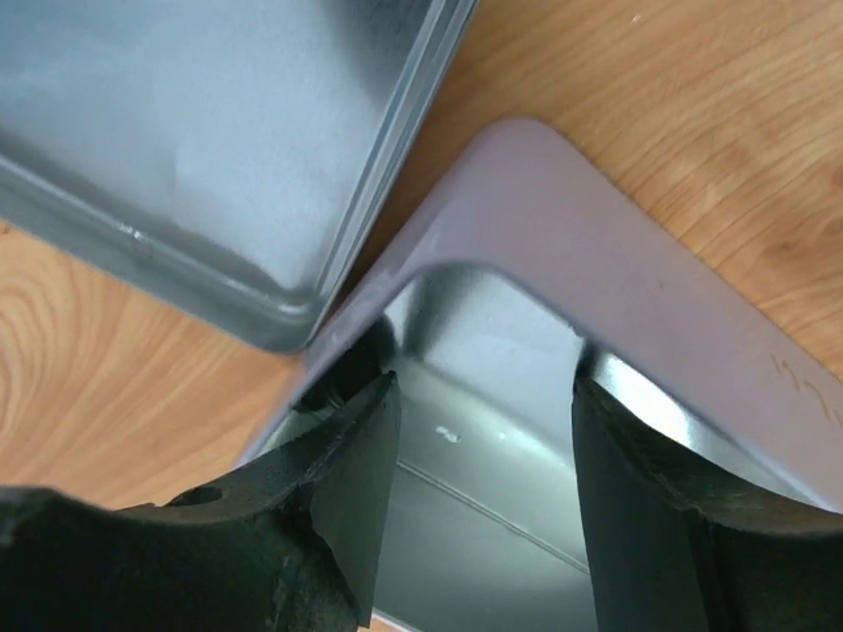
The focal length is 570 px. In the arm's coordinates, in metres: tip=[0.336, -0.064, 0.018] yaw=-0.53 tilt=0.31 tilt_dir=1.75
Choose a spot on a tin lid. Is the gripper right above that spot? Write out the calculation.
Tin lid: pixel (179, 134)
Where the gripper would land: (492, 367)
Gap right in the picture ≈ -0.072 m
Gap up in the picture ≈ 0.060 m
Picture right, in the arm's axes = (cos(yaw), sin(yaw)) = (cos(-0.53), sin(-0.53)) = (0.863, -0.506)
Picture up, in the arm's axes = (-sin(yaw), cos(yaw)) = (0.506, 0.863)
Move = gap right × picture right + gap up × picture up = -0.072 × (0.863, -0.506) + 0.060 × (0.506, 0.863) = (-0.032, 0.088) m
Goal = tip + move = (0.336, -0.064) + (-0.032, 0.088) = (0.304, 0.024) m
Distance to move = √((-0.032)² + 0.088²) = 0.094 m
Lined up (within 0.02 m)? 0.094 ≥ 0.02, so no
